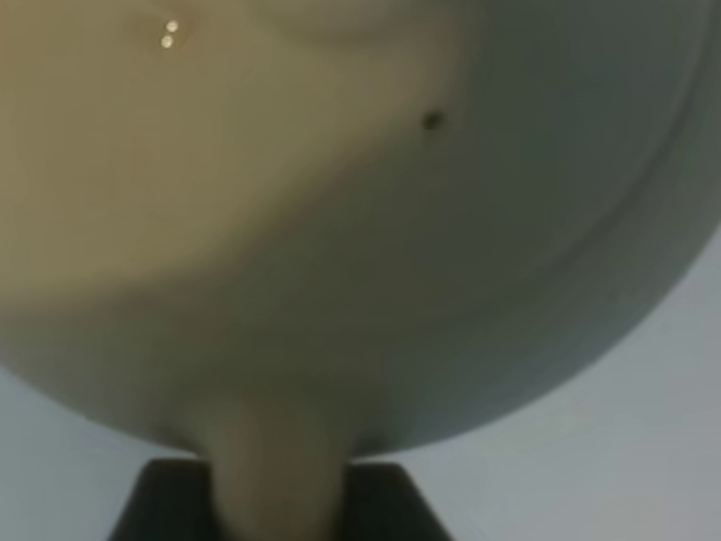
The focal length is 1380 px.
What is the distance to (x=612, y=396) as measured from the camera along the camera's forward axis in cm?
34.4

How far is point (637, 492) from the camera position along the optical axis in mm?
372

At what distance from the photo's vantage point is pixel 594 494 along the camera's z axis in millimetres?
383

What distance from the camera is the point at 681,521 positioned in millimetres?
372

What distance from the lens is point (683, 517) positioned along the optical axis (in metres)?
0.370

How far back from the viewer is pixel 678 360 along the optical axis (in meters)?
0.321

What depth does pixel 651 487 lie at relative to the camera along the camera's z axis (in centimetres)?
36.7

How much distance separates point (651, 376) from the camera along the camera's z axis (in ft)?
1.082
